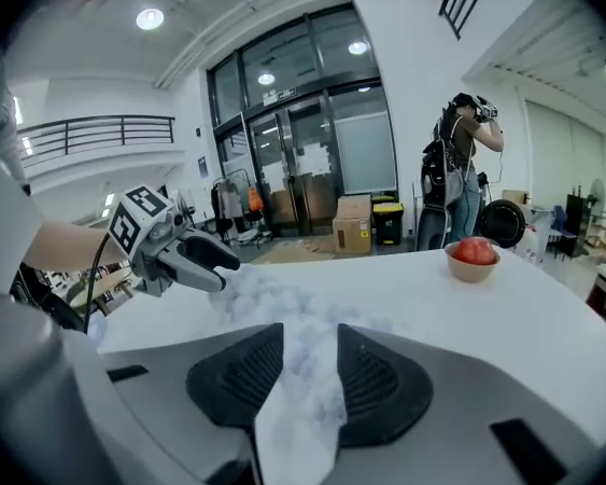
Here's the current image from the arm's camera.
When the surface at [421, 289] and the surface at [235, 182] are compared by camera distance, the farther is the surface at [235, 182].
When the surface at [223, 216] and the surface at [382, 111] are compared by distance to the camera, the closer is the surface at [382, 111].
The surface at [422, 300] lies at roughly 0.23 meters from the camera.
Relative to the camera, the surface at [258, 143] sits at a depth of 2.97 meters.
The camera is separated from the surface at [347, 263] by 0.40 meters.
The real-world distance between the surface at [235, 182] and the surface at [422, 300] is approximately 3.64 meters.
